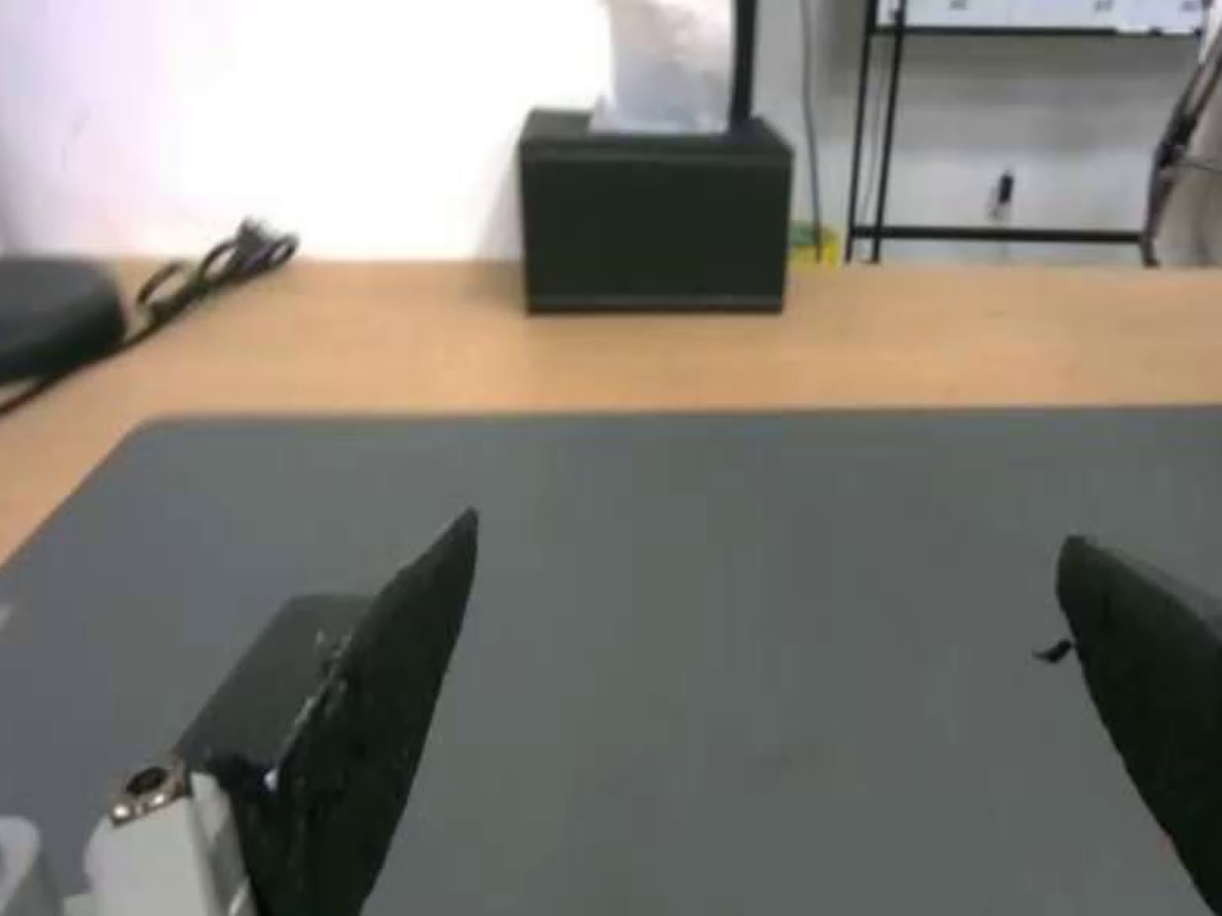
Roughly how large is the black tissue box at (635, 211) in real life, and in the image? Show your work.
Actual size ≈ 19.8 cm
Edges: (522, 211), (788, 211)
Apparent size = 788 - 522 = 266 px
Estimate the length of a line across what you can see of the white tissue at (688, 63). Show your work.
Actual size ≈ 8.8 cm
Edges: (613, 62), (732, 64)
Apparent size = √((732 - 613)² + (64 - 62)²) = 119 px
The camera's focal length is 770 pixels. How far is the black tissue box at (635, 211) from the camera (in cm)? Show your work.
Depth = focal length · actual size / apparent size = 770 · 19.8 / 266 = 57.3 cm
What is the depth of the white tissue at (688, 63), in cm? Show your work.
Depth = focal length · actual size / apparent size = 770 · 8.8 / 119 = 56.9 cm
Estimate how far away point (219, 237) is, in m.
0.65
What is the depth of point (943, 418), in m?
0.48
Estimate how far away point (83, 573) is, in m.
0.33
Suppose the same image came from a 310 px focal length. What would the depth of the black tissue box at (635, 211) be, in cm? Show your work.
Depth = focal length · actual size / apparent size = 310 · 19.8 / 266 = 23.1 cm
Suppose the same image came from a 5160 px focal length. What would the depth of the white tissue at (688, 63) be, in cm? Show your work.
Depth = focal length · actual size / apparent size = 5160 · 8.8 / 119 = 381.6 cm
